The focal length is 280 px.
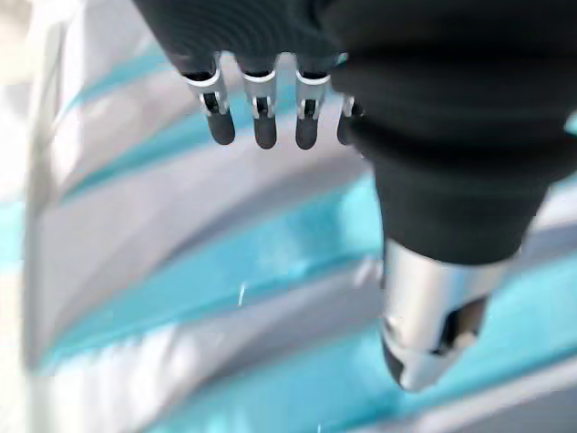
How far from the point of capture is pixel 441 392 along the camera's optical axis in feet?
0.268

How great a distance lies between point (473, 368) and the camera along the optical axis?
83 mm

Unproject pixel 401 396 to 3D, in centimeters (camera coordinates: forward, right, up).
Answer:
(8.3, 3.4, -5.5)

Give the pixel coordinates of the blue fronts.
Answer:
(270, 262)

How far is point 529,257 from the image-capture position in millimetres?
96

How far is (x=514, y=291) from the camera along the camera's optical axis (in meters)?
0.092

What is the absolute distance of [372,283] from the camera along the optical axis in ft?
0.335

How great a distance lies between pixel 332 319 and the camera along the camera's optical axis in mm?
98

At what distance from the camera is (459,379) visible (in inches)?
3.25

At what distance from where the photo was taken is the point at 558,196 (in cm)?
10.5
